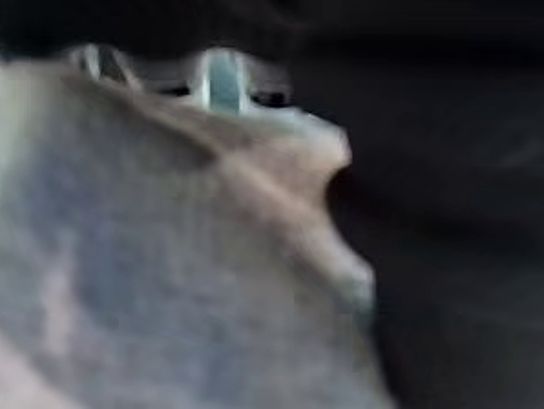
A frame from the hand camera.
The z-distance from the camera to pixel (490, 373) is 0.070 m.
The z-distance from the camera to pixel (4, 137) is 0.096 m.
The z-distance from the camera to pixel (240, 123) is 0.104 m.
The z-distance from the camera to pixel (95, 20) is 0.086 m.
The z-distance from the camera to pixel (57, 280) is 0.088 m.
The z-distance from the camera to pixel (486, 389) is 0.071 m.
